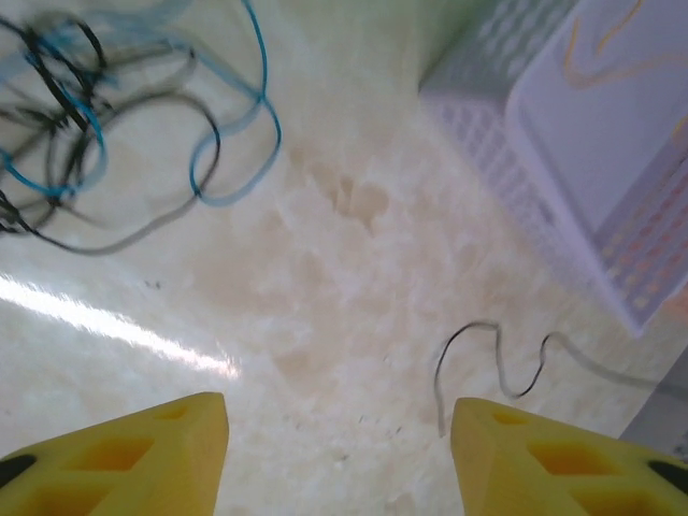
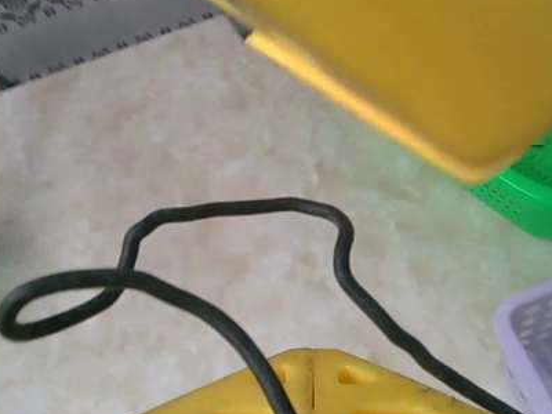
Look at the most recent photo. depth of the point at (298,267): 432 mm
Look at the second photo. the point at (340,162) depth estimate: 485 mm
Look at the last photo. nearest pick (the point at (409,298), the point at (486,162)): the point at (486,162)
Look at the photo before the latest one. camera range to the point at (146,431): 73 mm
